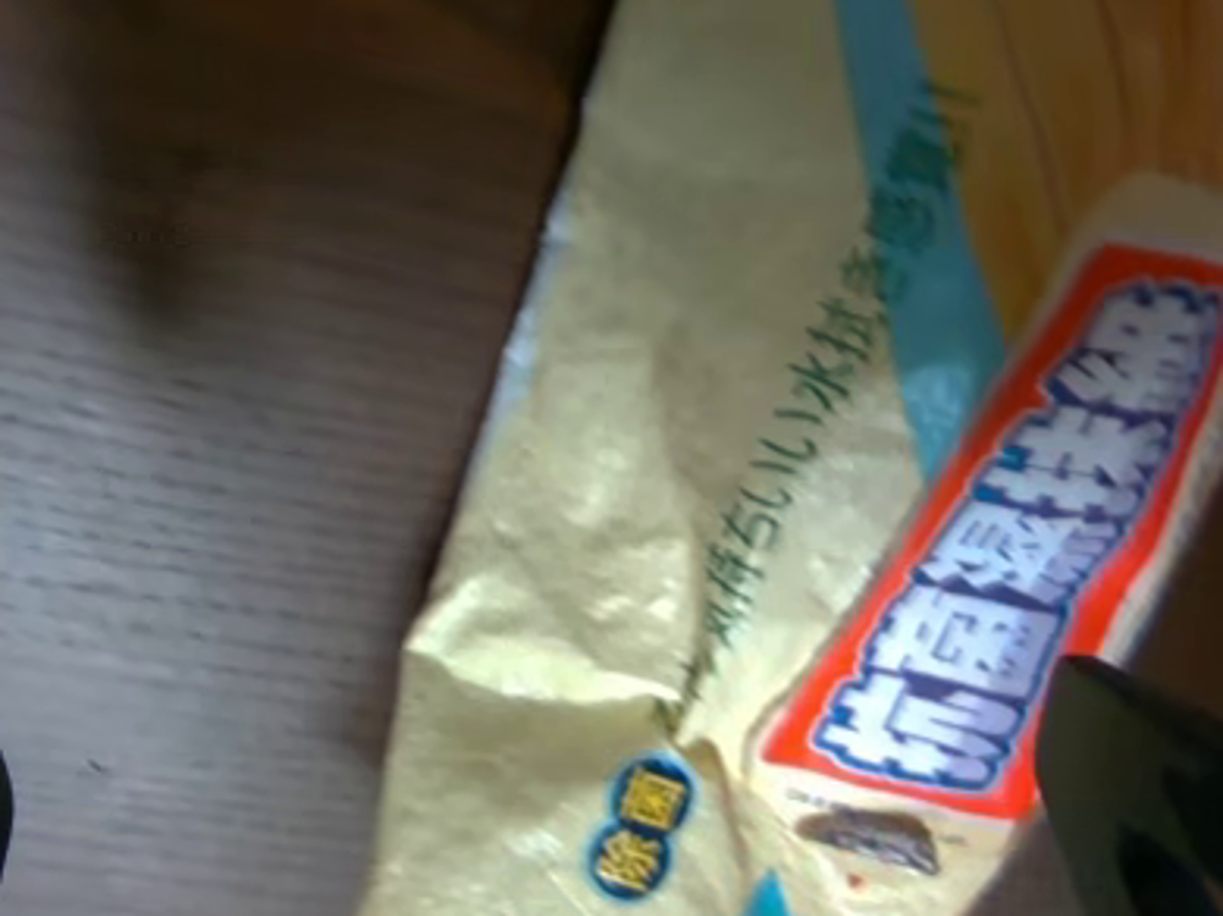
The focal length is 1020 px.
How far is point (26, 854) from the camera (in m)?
0.162
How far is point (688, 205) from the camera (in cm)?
11.8
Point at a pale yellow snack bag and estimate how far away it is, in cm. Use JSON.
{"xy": [879, 412], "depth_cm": 11.3}
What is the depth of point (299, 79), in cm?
13.3
